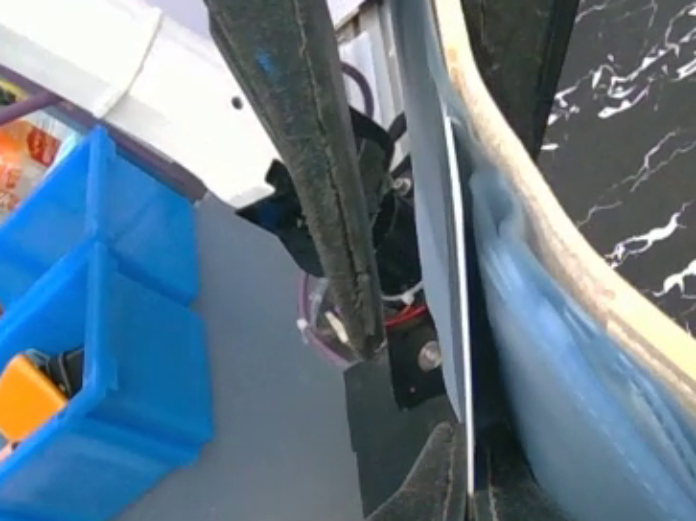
Question: between the spot at <252, 203> and the spot at <344, 230> which is further from camera
Answer: the spot at <252, 203>

Question: Please tell me whether the spot at <472, 10> or the spot at <620, 158> is farther from the camera.
Answer: the spot at <620, 158>

Question: how far the spot at <252, 203> from the spot at <344, 230>
A rough figure will do.
Answer: approx. 347 mm

Question: At what distance from the camera does the spot at <463, 87> appear? A rough figure will do.
Answer: approx. 114 mm

